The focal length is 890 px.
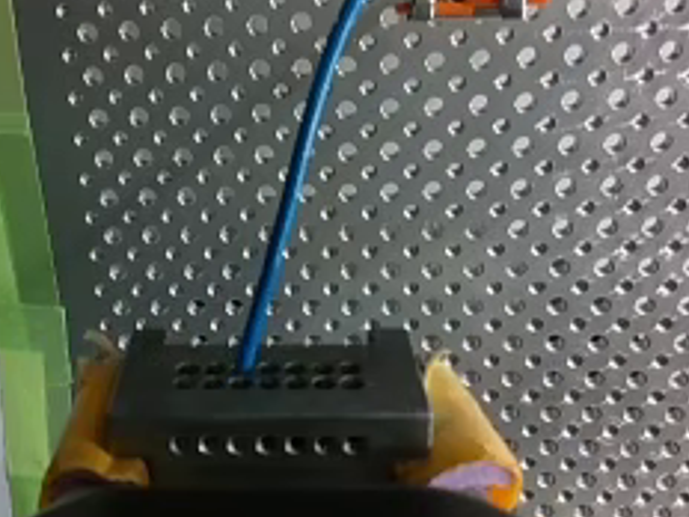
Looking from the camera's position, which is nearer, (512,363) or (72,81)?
(72,81)

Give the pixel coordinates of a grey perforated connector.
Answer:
(268, 393)

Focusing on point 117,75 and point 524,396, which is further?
point 524,396

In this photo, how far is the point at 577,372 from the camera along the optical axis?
466 mm

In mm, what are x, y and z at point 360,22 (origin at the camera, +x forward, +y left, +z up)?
(406, -7, 106)

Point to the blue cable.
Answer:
[301, 170]

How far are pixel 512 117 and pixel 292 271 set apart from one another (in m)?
0.128

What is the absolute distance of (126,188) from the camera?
1.433ft

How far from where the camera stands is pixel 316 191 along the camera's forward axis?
1.435 ft

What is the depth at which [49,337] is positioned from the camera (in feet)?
1.533

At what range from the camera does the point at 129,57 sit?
414 millimetres

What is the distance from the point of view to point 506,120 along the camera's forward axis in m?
0.421

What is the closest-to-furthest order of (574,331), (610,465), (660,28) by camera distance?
(660,28) < (574,331) < (610,465)

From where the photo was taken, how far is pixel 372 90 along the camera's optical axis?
421 millimetres

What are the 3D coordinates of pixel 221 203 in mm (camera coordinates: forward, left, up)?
(438, 61, 27)

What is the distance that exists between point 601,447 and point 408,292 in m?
0.132

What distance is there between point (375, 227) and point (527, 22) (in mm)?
115

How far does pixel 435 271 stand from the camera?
45.2cm

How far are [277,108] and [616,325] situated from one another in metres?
0.198
